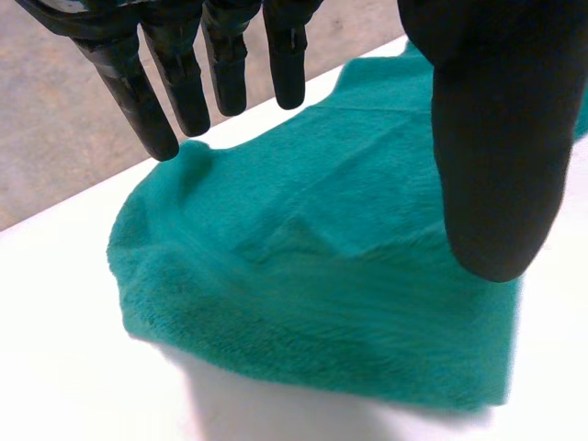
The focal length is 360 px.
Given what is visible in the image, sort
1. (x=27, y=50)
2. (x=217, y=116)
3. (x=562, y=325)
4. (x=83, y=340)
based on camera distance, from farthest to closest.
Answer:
1. (x=217, y=116)
2. (x=27, y=50)
3. (x=83, y=340)
4. (x=562, y=325)

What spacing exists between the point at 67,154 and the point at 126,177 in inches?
3.97

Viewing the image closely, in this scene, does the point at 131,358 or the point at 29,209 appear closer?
the point at 131,358

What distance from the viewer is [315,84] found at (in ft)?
2.27

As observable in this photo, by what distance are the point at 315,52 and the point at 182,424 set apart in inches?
26.53

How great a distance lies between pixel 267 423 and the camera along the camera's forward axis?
0.804 ft

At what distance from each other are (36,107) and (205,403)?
54.3cm

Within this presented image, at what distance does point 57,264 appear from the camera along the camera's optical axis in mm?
415

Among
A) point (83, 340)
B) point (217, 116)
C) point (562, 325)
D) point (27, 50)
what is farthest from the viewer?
point (217, 116)

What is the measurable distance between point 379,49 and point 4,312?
76.6 centimetres

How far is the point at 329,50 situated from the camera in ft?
2.37

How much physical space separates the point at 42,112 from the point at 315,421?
1.972 ft

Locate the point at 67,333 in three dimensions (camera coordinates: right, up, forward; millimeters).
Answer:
(-212, -103, 333)

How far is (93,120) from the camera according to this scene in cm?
59.1

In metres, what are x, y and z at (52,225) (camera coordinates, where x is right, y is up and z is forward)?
(-0.356, -0.003, 0.526)

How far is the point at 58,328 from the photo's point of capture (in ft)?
1.12

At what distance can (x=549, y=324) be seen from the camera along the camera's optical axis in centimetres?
26.4

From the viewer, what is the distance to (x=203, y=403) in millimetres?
261

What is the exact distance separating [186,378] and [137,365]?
4.9cm

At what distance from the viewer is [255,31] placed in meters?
0.65

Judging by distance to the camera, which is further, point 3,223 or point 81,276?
point 3,223

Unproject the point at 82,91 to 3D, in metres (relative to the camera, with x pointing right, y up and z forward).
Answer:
(-0.339, 0.211, 0.570)

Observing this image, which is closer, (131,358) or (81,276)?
(131,358)
